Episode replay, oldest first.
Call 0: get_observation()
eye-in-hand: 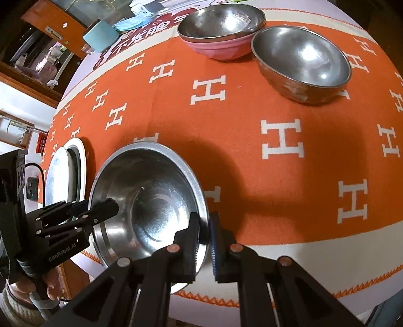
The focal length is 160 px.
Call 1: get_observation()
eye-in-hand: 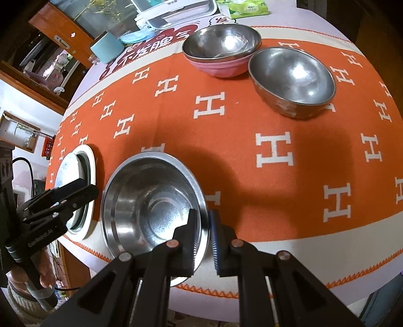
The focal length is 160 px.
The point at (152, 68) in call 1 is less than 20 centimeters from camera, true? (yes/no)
No.
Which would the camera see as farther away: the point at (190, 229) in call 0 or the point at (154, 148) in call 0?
The point at (154, 148) in call 0.
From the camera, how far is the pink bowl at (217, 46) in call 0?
~15.3 centimeters.
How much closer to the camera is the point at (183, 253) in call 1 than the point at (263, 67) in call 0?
5.1 centimeters.
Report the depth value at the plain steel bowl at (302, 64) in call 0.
~13.1 centimeters.
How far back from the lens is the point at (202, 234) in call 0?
~10.7 centimeters.
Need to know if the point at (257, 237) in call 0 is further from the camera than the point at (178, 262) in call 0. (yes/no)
Yes.
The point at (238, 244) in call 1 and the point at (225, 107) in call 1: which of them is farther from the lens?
The point at (225, 107) in call 1.
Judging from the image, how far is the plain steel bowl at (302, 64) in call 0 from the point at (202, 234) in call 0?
~20.3 centimeters.
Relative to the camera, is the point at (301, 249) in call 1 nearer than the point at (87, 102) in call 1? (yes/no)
Yes.
